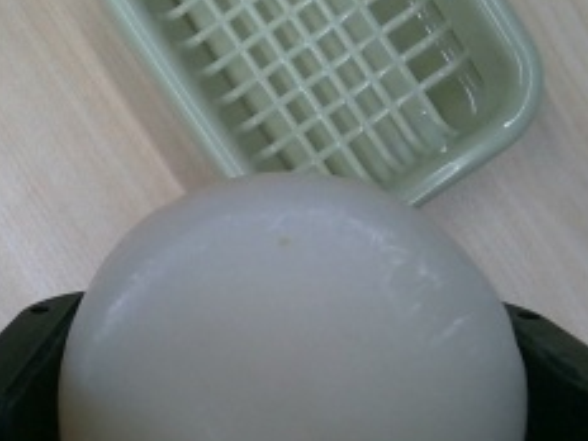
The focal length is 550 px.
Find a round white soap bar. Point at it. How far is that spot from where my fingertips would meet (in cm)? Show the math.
Where the fingertips would meet: at (263, 318), depth ≈ 11.2 cm
Round white soap bar: at (292, 386), depth ≈ 7.1 cm
Forward = object depth - fingertip depth = 7.1 - 11.2 = -4.1 cm
Right of the fingertips ≈ 0.1 cm
Down from the fingertips ≈ 0.6 cm
Total distance = √(forward² + right² + down²) = √((-4.1)² + 0.1² + 0.6²) = 4.1 cm
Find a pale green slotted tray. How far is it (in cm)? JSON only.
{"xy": [368, 79], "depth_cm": 15.9}
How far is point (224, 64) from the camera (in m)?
0.162
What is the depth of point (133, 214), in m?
0.181
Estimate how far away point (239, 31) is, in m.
0.161
